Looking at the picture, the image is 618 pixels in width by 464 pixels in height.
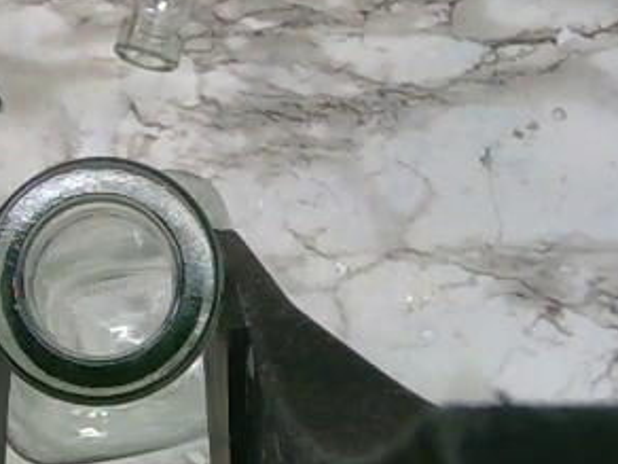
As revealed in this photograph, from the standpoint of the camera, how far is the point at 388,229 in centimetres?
43.3

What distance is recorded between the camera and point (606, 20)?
0.432 m

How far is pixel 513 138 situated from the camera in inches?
16.92

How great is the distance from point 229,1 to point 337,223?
135 millimetres

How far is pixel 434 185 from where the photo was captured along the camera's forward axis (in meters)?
0.433

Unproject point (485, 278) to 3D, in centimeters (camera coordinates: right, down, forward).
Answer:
(7.4, 1.9, 41.9)

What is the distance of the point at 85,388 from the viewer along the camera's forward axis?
11.8cm

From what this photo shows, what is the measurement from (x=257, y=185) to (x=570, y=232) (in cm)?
14.1

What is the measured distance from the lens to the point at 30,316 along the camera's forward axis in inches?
4.59

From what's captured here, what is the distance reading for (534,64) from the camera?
17.11 inches

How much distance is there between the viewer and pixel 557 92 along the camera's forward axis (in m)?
0.430

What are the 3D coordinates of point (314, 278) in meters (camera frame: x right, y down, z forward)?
(0.001, 0.021, 0.436)

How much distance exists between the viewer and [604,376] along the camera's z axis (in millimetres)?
402

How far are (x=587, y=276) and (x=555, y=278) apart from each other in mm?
12

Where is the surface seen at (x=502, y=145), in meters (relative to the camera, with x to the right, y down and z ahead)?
(0.084, -0.040, 0.430)

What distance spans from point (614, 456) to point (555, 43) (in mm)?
420
